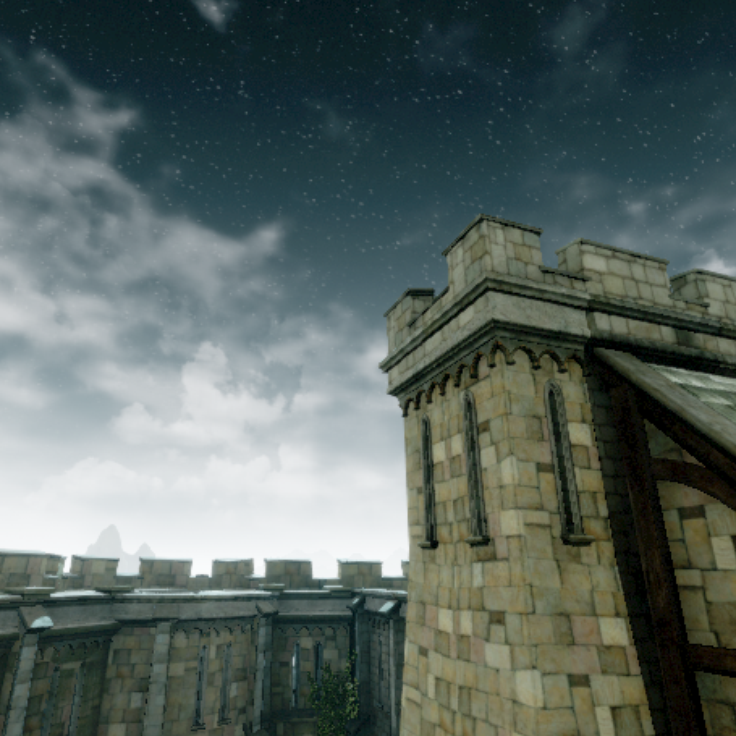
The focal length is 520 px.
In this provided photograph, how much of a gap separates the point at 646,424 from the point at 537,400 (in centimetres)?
170

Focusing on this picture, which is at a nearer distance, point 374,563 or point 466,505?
point 466,505

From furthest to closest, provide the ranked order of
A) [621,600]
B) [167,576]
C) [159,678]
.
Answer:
[167,576], [159,678], [621,600]

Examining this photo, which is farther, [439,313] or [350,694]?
[350,694]

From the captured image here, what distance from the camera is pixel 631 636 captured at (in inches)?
304

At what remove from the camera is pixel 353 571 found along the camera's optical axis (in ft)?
87.8

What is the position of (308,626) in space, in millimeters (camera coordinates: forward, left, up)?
(21576, 2597, -11060)

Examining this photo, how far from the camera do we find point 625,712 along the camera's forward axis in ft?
23.5

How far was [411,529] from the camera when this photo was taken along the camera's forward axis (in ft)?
34.8

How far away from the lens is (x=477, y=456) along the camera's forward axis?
28.8 feet

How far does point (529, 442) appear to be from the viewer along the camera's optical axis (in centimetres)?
834

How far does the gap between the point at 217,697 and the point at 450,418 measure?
588 inches

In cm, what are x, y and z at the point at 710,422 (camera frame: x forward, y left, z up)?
(760, -477, -79)

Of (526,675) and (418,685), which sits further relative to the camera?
(418,685)

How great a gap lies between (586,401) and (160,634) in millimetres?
15845

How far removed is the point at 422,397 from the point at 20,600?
13.1 metres

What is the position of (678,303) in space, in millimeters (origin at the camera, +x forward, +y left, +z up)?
(10606, -6008, 1234)

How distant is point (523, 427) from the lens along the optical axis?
330 inches

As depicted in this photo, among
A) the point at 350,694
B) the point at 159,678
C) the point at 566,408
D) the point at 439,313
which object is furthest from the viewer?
the point at 350,694

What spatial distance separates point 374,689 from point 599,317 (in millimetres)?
18077

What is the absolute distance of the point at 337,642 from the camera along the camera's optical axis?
2187cm

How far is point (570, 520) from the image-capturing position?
8.21 meters

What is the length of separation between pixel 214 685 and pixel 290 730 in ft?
15.0
